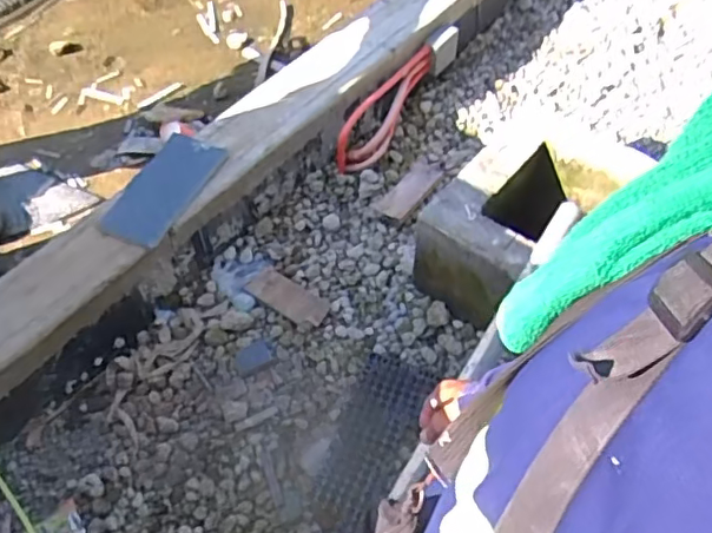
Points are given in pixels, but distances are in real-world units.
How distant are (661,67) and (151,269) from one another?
186.0 cm

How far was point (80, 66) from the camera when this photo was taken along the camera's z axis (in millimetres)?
2309

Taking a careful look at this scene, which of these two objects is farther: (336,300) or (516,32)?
(516,32)

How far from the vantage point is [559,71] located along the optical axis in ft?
7.668

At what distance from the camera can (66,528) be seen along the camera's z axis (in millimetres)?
1406

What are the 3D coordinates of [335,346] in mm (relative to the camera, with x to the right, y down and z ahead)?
(-52, 199, 1665)

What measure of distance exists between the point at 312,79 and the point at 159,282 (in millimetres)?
741

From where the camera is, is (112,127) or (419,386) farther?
(112,127)

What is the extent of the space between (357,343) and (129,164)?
90.9 cm

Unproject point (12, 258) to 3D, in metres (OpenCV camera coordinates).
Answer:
(-0.935, -0.021, 1.808)

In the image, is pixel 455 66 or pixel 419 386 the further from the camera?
pixel 455 66

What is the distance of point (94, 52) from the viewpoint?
7.695ft

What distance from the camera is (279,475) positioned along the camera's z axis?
4.874 feet

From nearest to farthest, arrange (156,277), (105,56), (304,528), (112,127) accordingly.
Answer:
1. (304,528)
2. (156,277)
3. (112,127)
4. (105,56)

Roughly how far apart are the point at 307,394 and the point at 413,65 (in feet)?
3.582

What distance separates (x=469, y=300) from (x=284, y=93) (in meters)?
0.807

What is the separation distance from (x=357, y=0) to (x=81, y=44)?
1038mm

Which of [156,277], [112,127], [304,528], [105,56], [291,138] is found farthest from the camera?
[105,56]

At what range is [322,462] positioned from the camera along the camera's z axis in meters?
1.486

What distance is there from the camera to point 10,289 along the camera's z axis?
4.865 feet

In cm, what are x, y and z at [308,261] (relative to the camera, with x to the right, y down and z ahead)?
(-13.0, -1.4, 181.0)

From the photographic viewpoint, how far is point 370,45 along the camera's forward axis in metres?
2.018

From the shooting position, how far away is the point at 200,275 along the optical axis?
176.1 centimetres
